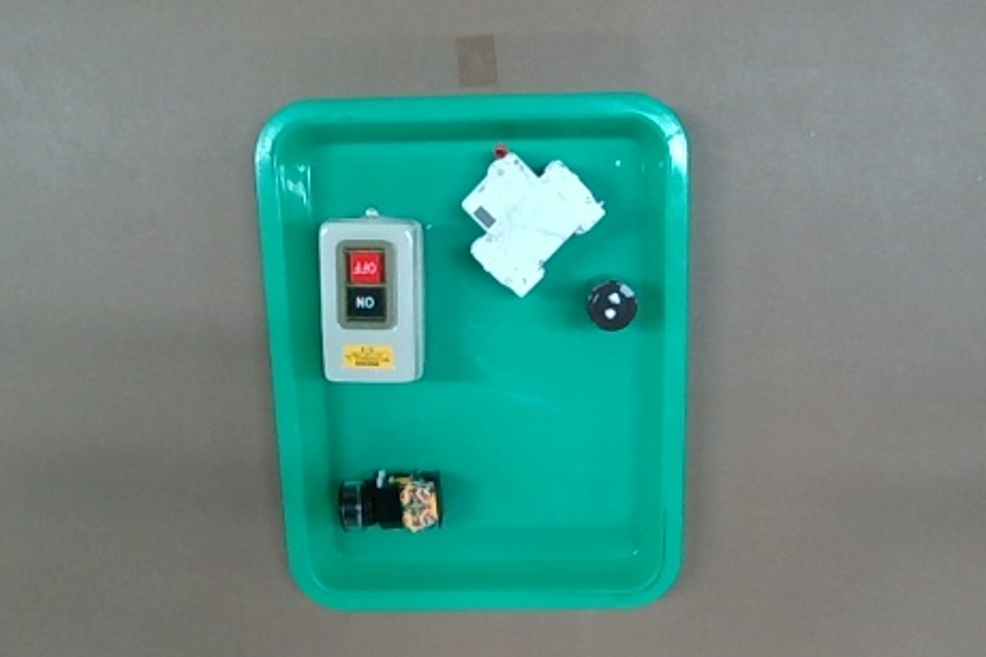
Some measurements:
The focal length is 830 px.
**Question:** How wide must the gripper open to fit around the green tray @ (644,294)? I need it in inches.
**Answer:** The span of the green tray @ (644,294) from edge to edge is 10.5 in.

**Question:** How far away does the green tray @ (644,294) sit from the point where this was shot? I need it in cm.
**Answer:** In camera coordinates, the green tray @ (644,294) has a depth of 54.2 cm.

